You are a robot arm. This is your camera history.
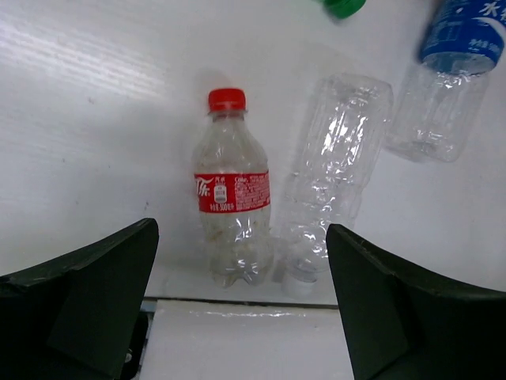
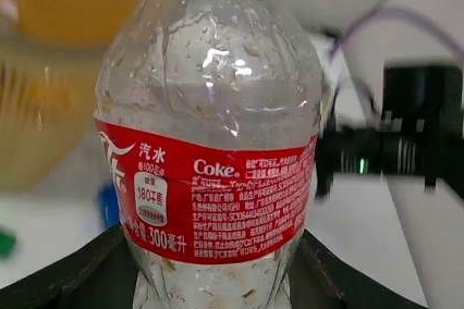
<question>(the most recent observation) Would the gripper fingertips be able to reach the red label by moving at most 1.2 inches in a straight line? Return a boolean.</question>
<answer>false</answer>
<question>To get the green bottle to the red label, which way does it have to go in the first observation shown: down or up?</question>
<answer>down</answer>
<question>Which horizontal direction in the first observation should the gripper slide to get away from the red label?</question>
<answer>right</answer>
